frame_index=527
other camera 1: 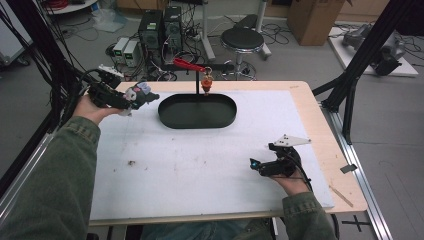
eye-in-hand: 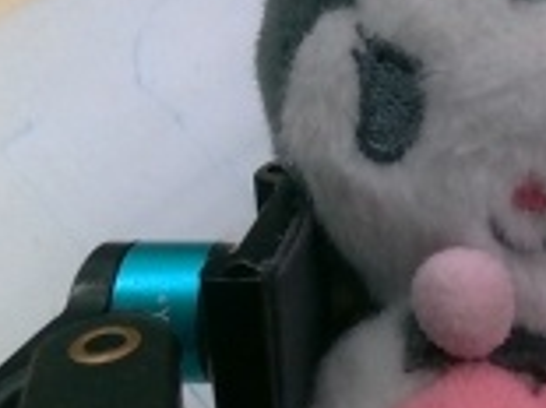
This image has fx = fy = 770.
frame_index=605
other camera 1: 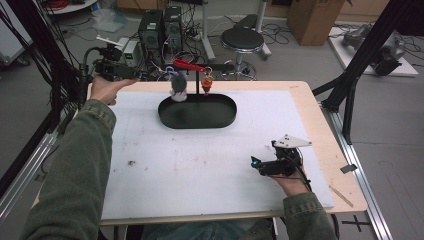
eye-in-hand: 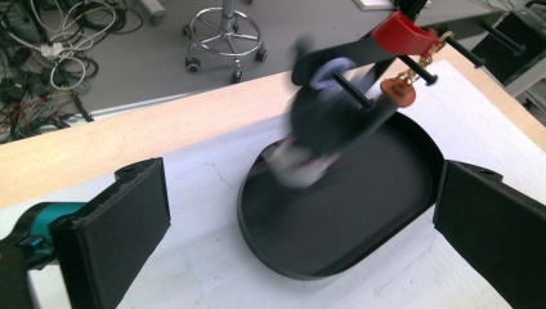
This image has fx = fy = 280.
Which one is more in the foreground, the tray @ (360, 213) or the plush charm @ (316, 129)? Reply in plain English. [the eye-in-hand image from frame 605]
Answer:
The plush charm is closer.
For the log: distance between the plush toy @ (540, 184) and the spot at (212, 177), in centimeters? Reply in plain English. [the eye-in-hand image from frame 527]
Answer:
Roughly 22.7 cm in a straight line.
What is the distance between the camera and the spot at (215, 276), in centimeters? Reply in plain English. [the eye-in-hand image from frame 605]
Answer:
26.6 cm from the camera.
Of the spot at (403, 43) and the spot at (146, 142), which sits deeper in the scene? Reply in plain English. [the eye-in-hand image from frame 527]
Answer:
Probably the spot at (146, 142).
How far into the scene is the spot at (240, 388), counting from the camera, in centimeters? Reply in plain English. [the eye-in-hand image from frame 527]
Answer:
Depth: 7.4 cm.
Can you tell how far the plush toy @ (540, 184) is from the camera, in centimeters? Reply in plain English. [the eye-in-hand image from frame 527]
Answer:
The plush toy @ (540, 184) sits about 5.7 cm away.
